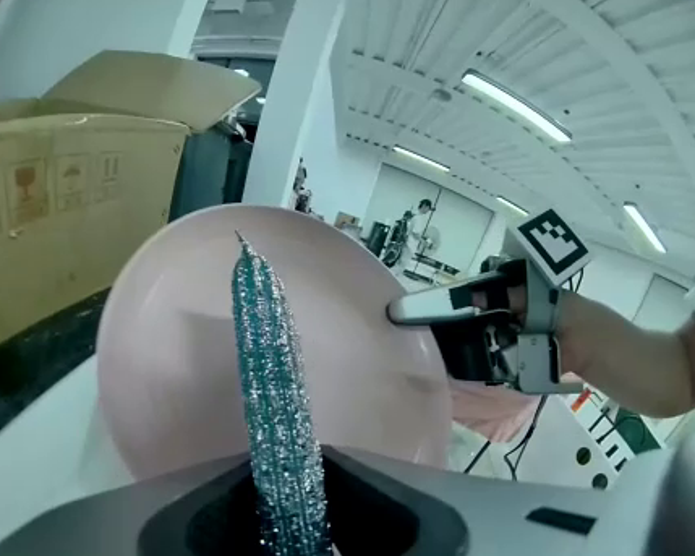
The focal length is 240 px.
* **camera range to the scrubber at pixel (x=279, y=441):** 2.4 inches
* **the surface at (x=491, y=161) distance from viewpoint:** 160.0 inches
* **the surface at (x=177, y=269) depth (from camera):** 5.1 inches
